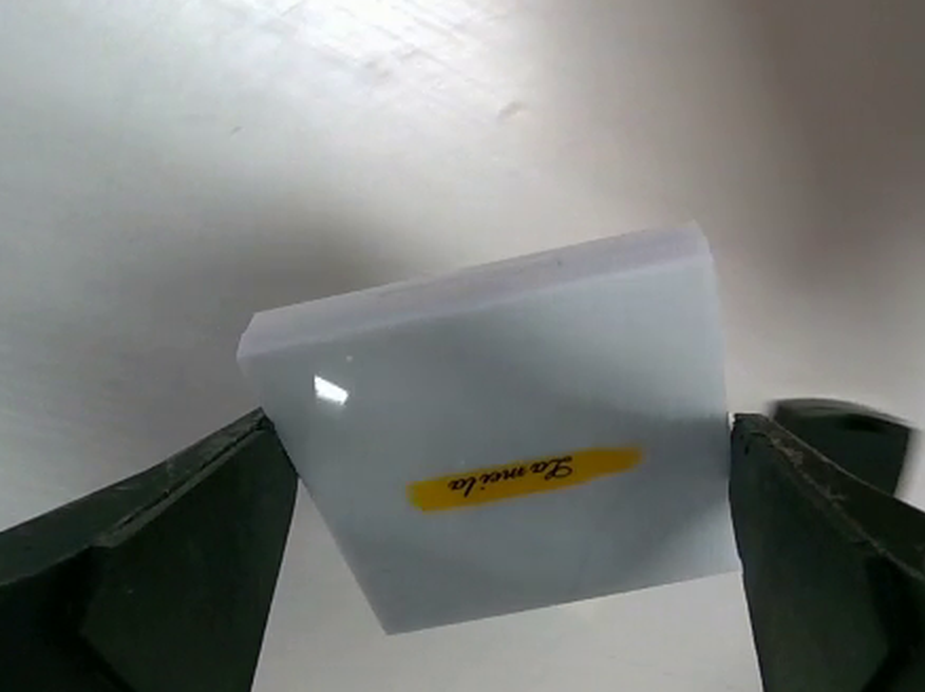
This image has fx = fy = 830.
Question: Can you estimate how wide the white palette actually is? Answer in mm.
Answer: 74 millimeters

